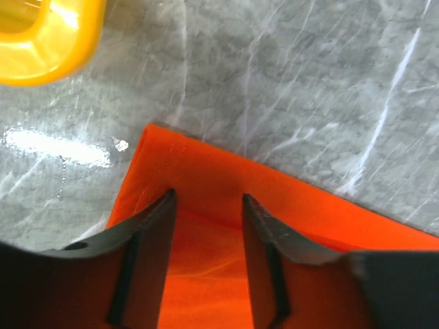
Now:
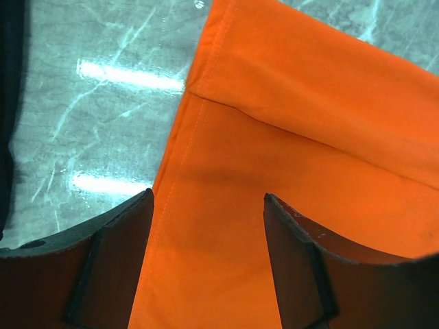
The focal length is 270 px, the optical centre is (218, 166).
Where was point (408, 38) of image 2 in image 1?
[394, 189]
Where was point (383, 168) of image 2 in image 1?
hidden
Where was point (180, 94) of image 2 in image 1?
hidden
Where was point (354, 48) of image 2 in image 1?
[330, 208]
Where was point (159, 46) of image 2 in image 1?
[59, 199]
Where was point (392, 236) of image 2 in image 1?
out of view
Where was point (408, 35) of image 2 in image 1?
[395, 186]
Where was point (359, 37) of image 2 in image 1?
[338, 187]
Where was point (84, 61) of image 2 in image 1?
out of view
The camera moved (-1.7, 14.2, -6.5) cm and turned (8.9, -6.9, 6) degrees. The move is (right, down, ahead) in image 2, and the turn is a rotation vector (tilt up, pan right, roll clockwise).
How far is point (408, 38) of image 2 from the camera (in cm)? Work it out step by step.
Match in image 1: (394, 189)
Lens distortion: small
Without the rotation = (394, 189) rotated by (-8.9, 6.9, -6) degrees = (453, 214)
Disparity in y = 214 − 38 = 176 px
Pixels from centre = 214 − 166 = 48 px
Depth = (focal length × move down − pixels from centre × move ahead) ÷ disparity = (270 × 14.2 − 48 × (-6.5)) ÷ 176 = (3834 − (-312)) ÷ 176 = 4146 ÷ 176 = 23.6 cm
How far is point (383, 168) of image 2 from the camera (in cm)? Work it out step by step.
Match in image 1: hidden, so can't triangulate
Depth by eye ≈ 25.0 cm
